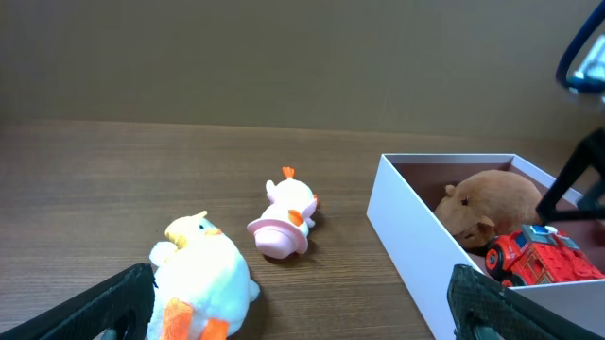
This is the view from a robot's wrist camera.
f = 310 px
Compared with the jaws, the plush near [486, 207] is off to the right.
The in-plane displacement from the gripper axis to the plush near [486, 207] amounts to 19 centimetres to the right and 10 centimetres down.
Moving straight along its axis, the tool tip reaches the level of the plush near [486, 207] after 20 centimetres.
